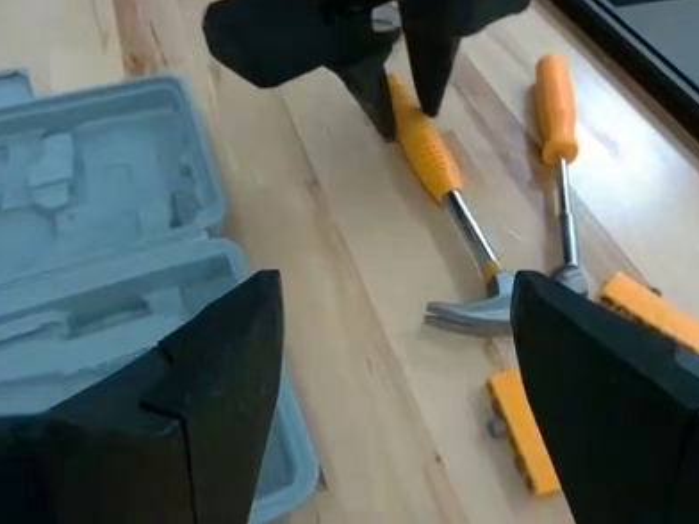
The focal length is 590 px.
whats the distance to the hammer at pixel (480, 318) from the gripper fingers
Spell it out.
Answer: Sixteen centimetres.
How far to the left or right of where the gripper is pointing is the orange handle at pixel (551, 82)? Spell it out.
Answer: Right eleven centimetres.
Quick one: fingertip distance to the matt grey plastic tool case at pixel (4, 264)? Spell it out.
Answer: Twenty-four centimetres.
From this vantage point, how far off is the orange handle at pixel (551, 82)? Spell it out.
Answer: Thirty-seven centimetres.
